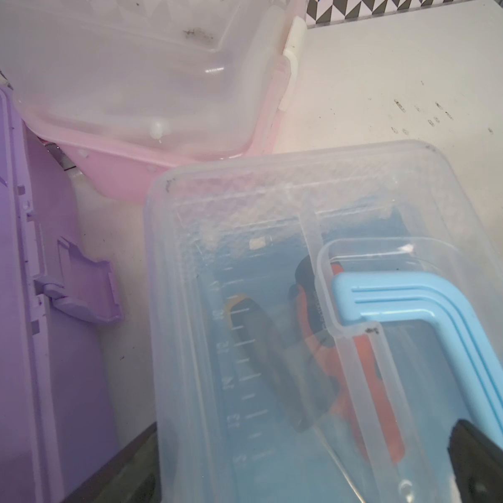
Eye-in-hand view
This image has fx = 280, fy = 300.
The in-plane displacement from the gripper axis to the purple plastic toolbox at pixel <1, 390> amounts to 19 cm to the left and 7 cm down.
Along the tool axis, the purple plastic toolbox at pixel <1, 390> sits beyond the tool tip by 7 cm.
